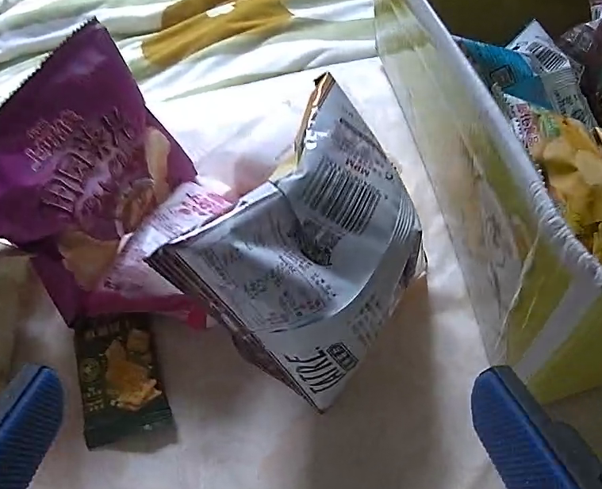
From where the camera stands, is point [185, 120] or the purple bag at [73, 168] closer? Reply in plain English.
=> The purple bag at [73, 168] is nearer.
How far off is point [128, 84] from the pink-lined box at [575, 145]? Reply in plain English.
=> This image doesn't seem to have a pink-lined box in it.
Let me know the depth of the silver bag at [319, 247]. Reply in plain English.
=> It's about 6.8 inches away.
Give the depth of the green packet relative to the camera. Reply in plain English.
=> It's 9.1 inches away.
